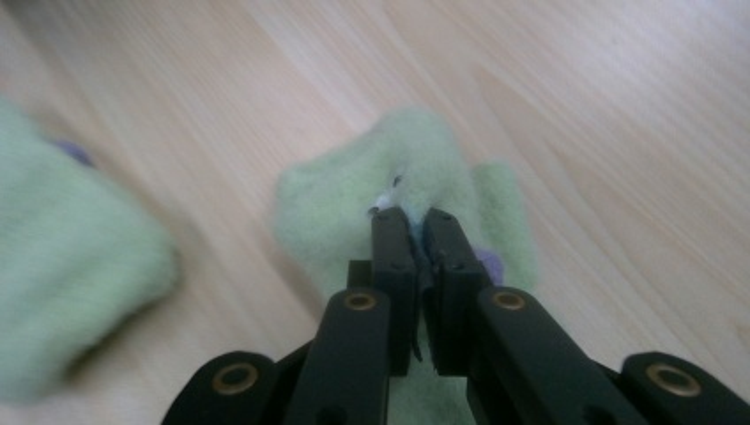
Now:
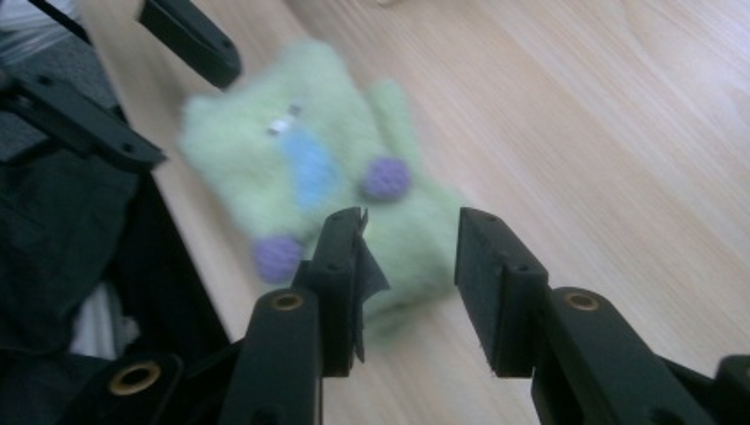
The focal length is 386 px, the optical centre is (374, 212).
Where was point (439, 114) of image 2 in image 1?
[146, 109]
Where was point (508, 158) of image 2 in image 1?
[220, 155]
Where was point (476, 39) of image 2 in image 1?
[200, 17]
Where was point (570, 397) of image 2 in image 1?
on the gripper
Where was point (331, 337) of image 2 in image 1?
on the gripper
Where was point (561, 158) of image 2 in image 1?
[280, 150]
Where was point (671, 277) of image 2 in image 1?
hidden
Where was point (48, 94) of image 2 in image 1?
moved
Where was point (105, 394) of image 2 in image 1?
on the gripper
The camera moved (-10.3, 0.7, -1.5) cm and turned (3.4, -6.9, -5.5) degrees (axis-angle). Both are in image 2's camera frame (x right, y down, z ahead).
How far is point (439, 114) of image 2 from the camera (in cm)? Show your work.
Same point in image 1: (146, 109)
Lens distortion: small
Without the rotation = (146, 109) rotated by (-3.4, 6.9, 5.5) degrees = (216, 121)
Disparity in x = 216 - 439 = -223 px
Pixels from centre = 216 - 374 = -158 px
Depth = (focal length × move right - pixels from centre × move ahead) / disparity = (386 × (-10.3) - (-158) × (-1.5)) / (-223) = (-3975.8 - 237) / (-223) = -4212.8 / (-223) = 18.9 cm
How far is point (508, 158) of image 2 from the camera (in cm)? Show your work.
Same point in image 1: (220, 155)
Lens distortion: small
Without the rotation = (220, 155) rotated by (-3.4, 6.9, 5.5) degrees = (277, 168)
Disparity in x = 277 - 508 = -231 px
Pixels from centre = 277 - 374 = -97 px
Depth = (focal length × move right - pixels from centre × move ahead) / disparity = (386 × (-10.3) - (-97) × (-1.5)) / (-231) = (-3975.8 - 145.5) / (-231) = -4121.3 / (-231) = 17.8 cm
